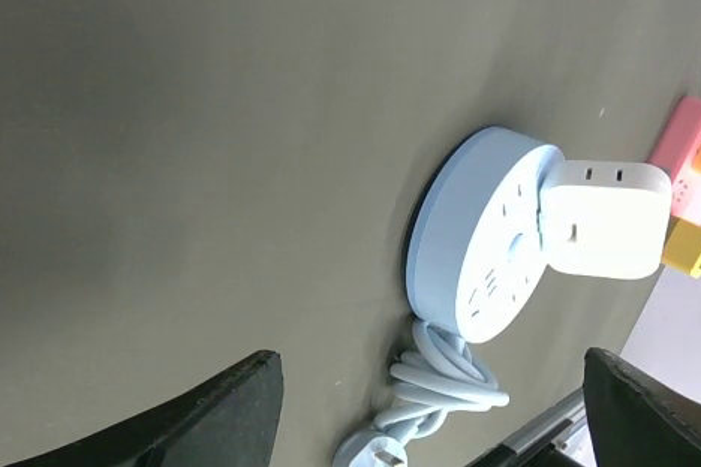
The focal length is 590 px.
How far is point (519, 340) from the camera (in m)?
0.453
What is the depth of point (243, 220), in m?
0.177
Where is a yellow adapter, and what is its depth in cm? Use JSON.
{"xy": [691, 243], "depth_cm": 49.5}
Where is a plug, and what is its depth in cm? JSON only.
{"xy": [370, 463], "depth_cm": 29.2}
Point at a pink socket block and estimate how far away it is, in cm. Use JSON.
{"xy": [694, 116], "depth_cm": 49.3}
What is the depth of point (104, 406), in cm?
16.8
